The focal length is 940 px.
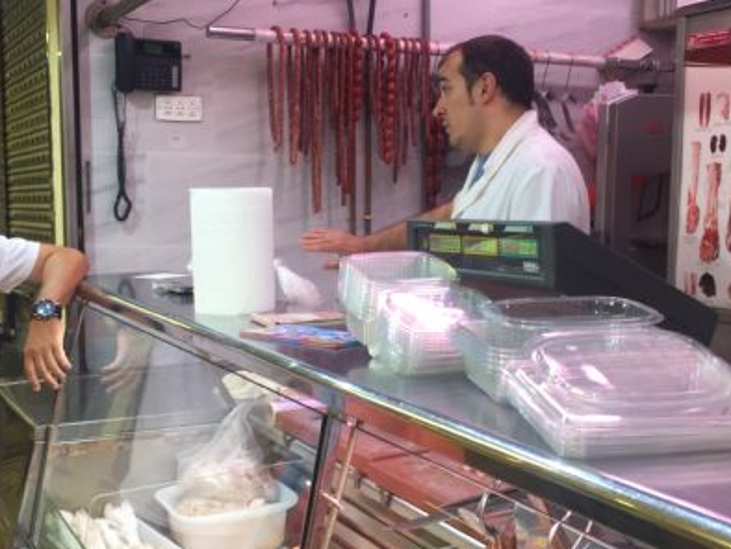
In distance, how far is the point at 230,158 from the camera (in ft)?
14.9

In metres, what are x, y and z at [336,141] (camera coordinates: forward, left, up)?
(4.63, 0.14, 0.65)

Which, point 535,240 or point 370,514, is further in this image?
point 370,514

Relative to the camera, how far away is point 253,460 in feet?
8.44

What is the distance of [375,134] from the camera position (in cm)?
479

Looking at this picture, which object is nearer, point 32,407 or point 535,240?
point 535,240

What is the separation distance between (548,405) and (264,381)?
4.00 feet

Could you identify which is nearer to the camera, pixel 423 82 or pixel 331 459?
pixel 331 459

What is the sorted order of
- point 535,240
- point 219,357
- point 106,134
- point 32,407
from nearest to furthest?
point 535,240
point 219,357
point 32,407
point 106,134

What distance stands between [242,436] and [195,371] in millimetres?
248

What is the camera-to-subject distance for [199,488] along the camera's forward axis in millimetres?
2651

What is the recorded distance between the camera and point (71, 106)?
4241 mm

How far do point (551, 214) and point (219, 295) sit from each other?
1.28m

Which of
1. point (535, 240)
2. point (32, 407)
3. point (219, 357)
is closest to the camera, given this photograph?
point (535, 240)

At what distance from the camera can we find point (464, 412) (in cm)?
119

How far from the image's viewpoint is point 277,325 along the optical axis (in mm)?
1932

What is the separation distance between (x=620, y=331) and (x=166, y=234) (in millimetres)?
3421

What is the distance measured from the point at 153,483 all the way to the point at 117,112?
211 centimetres

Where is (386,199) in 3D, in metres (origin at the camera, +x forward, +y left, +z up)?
(4.90, -0.11, 0.39)

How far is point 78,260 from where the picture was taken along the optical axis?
3.28 m

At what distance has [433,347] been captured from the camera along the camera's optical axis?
145cm

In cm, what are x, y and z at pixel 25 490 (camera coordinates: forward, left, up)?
(312, 114, -73)

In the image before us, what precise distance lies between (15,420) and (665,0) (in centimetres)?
417
